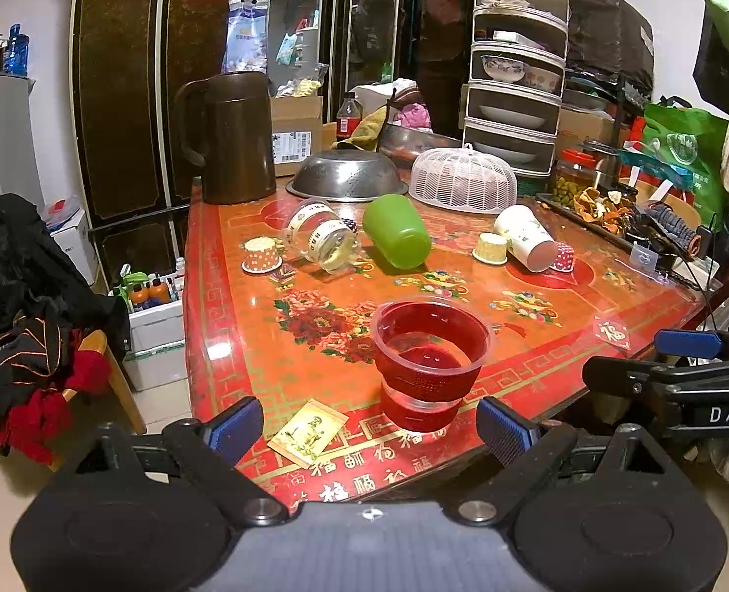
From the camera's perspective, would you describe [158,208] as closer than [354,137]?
No

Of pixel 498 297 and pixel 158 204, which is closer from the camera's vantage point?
pixel 498 297

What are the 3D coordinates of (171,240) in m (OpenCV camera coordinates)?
(-0.729, -0.219, 1.232)

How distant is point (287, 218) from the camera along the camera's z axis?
590 millimetres

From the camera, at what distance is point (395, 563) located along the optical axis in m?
0.044

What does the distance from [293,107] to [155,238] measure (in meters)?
0.791

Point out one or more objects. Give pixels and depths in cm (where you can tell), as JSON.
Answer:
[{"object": "red band", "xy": [424, 384]}, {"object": "green cup", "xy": [397, 230], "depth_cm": 41.1}, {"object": "steel colander", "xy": [347, 174], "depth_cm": 67.8}, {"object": "white mesh food cover", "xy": [465, 179]}, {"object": "card", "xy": [308, 433], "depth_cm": 23.9}, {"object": "brown jug", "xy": [232, 135], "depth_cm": 60.8}]

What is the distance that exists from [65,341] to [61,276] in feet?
0.709

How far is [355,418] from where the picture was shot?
0.253m

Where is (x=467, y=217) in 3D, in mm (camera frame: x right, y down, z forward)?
(184, -144, 631)

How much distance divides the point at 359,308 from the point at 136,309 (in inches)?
41.47

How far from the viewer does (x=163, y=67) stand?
2.970ft

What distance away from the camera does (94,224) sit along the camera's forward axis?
1040 millimetres

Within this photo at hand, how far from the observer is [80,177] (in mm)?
936

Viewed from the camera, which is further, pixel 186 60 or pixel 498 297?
pixel 186 60

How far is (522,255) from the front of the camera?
0.445 meters

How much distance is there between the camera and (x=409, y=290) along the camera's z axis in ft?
1.332

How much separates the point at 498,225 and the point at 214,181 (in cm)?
52.2
